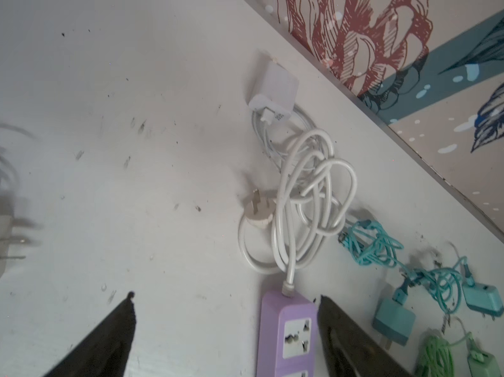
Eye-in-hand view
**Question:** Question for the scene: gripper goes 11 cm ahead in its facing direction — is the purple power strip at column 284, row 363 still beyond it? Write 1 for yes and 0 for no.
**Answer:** 0

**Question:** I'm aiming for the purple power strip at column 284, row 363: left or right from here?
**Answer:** For the purple power strip at column 284, row 363, it's right.

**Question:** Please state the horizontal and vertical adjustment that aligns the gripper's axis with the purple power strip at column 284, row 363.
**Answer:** Shift 5.9 cm to the right and 15.4 cm down.

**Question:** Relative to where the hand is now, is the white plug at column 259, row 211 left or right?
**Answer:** Going by the photo, right.

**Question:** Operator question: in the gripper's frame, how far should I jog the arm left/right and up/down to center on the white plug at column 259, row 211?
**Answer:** The alignment correction needed for the white plug at column 259, row 211 in the gripper frame is 3.8 cm to the right and 4.3 cm down.

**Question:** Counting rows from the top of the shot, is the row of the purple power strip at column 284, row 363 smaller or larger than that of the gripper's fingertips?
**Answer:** The row number is larger for the purple power strip at column 284, row 363.

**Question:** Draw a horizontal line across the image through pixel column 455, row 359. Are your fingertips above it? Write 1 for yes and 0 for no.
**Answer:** 1.

